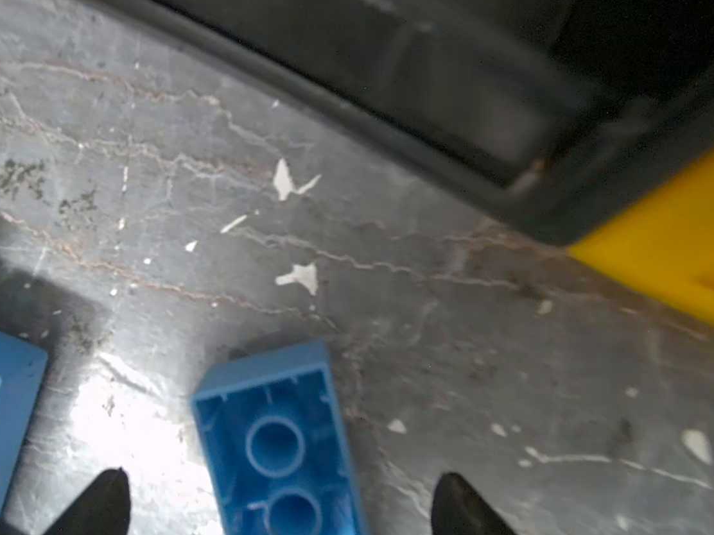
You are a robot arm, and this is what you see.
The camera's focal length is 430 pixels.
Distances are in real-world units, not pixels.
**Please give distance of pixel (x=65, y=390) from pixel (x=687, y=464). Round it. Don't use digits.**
Seventeen centimetres.

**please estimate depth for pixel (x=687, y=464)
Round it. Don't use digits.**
Thirteen centimetres.

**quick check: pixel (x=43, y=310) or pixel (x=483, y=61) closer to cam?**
Pixel (x=483, y=61).

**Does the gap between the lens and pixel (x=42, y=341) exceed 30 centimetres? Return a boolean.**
False

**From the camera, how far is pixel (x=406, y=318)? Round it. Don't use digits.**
Twelve centimetres.

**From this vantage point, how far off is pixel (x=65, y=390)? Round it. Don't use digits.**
Eleven centimetres.

